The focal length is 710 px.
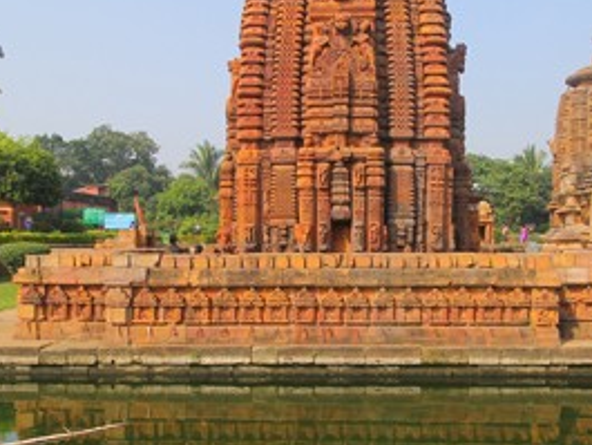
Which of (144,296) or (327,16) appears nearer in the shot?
(144,296)

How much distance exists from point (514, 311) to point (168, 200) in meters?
41.2

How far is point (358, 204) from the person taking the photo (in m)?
11.2

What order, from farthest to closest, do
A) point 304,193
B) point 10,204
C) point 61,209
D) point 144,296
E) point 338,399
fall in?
point 61,209 > point 10,204 > point 304,193 > point 144,296 > point 338,399

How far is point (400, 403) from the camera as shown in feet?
25.4

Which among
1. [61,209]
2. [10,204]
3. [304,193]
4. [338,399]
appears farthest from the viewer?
[61,209]

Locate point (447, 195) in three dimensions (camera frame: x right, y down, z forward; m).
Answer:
(2.51, -0.44, 11.45)

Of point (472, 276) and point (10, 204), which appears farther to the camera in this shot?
point (10, 204)

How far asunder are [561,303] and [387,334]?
2.58 m

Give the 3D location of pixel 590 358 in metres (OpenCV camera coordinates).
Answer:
(3.72, 1.72, 8.55)

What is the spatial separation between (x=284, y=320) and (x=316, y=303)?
0.48m

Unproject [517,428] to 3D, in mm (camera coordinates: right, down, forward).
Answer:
(2213, 2054, 6812)

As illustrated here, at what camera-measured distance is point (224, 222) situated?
1291 cm

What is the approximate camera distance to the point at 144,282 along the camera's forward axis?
9.53m

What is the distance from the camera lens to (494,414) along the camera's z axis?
7.26m

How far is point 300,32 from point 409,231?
3706mm

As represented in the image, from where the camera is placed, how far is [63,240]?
31.1 meters

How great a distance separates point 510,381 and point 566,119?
28.7 metres

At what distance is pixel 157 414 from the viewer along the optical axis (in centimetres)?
761

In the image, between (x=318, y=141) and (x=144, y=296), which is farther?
(x=318, y=141)

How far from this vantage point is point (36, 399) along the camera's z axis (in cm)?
837

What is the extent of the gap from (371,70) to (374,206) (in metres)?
2.16

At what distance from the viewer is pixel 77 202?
66710 mm
